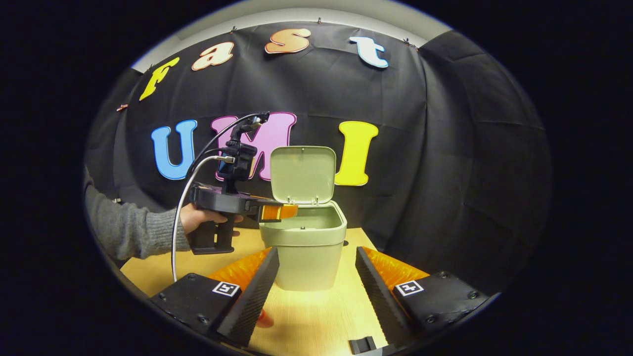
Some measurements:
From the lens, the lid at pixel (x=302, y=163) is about 0.452 m away.
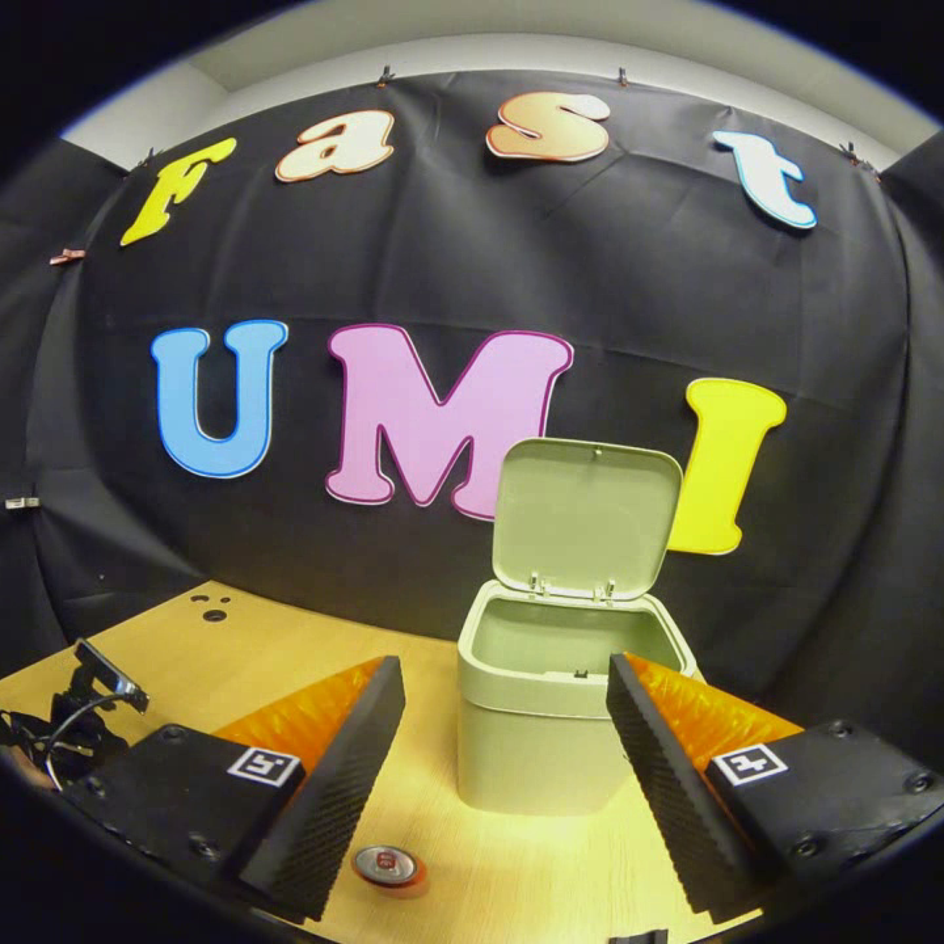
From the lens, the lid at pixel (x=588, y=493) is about 0.429 m away.
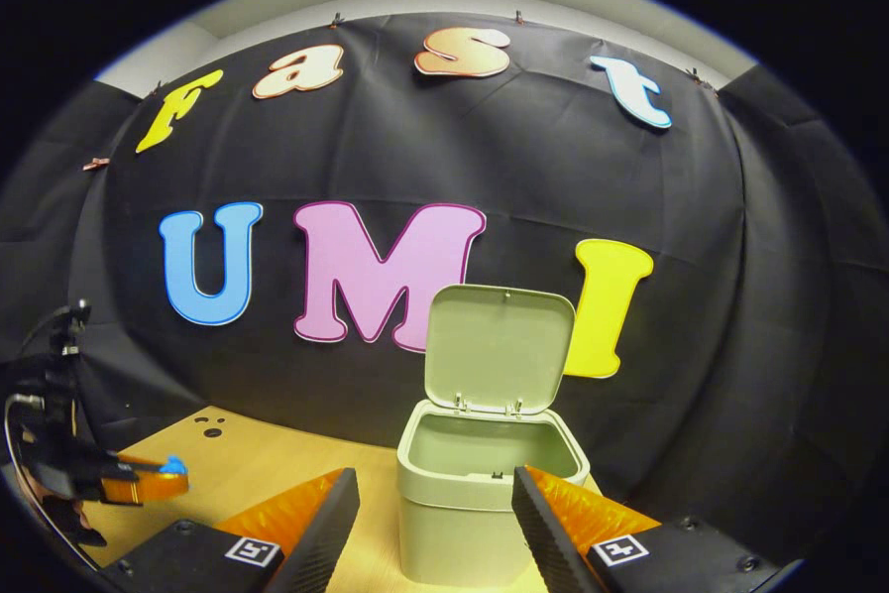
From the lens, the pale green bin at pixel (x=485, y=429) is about 0.459 m away.
